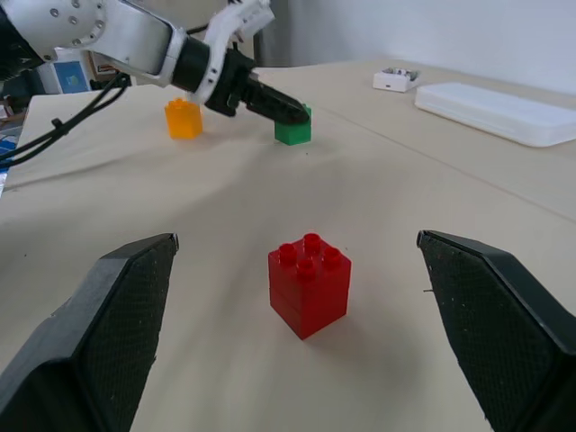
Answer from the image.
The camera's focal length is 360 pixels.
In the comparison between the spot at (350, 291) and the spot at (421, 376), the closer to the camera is the spot at (421, 376).
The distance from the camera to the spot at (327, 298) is seven inches.
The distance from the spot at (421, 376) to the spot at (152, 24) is thirteen inches.
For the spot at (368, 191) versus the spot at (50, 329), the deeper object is the spot at (368, 191).
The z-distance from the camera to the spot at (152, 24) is twelve inches.
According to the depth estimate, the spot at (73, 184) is thirteen inches from the camera.
